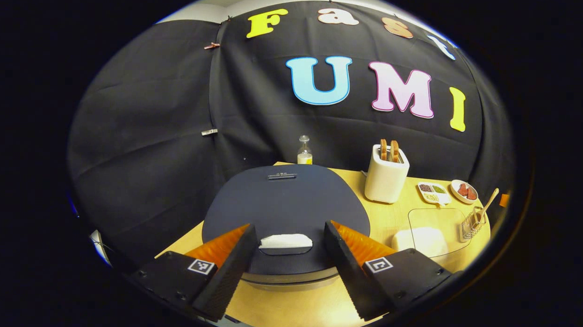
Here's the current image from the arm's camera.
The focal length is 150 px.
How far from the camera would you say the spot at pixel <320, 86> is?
0.626 m
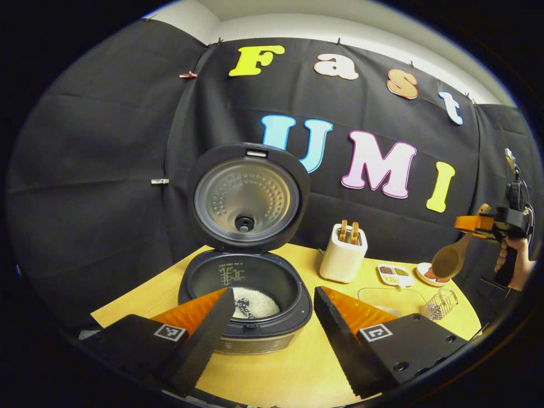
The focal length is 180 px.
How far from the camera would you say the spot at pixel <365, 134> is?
0.715 m
